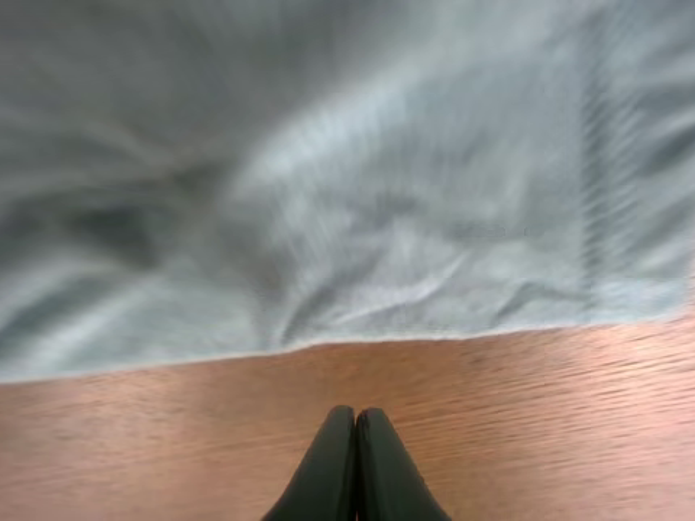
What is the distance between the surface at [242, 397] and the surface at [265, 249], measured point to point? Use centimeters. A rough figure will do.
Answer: The segment joining the surface at [242, 397] and the surface at [265, 249] has a length of 5 cm.
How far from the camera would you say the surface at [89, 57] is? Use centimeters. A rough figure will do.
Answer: The depth of the surface at [89, 57] is 9 cm.
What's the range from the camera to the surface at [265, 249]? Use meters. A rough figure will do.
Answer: The surface at [265, 249] lies at roughly 0.11 m from the camera.
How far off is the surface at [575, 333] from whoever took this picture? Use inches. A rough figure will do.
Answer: The surface at [575, 333] has a depth from the camera of 5 in.
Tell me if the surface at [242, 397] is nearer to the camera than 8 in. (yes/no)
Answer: yes
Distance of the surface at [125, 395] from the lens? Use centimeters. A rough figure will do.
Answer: Relative to the camera, the surface at [125, 395] sits at a depth of 15 cm.
